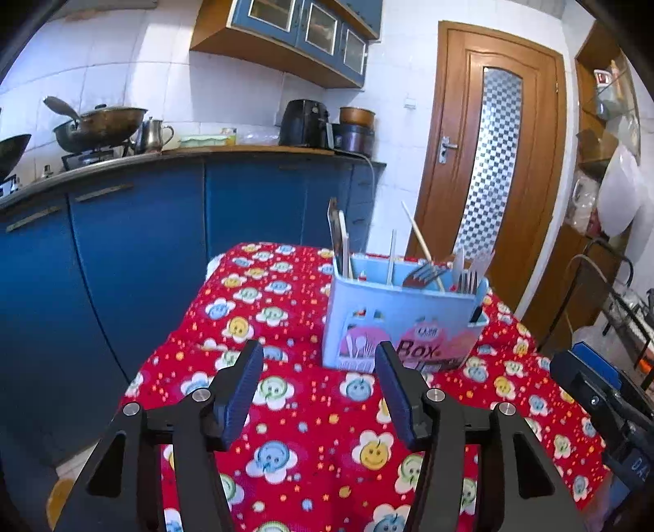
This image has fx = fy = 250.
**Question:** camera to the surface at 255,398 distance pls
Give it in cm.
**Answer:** 21.5 centimeters

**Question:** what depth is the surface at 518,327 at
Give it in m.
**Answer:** 0.355 meters

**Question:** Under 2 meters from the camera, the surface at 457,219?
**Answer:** yes

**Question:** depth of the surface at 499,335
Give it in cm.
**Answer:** 33.4 centimeters

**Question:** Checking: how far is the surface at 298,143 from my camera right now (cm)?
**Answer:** 111.4 centimeters

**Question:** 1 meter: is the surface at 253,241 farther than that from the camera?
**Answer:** no

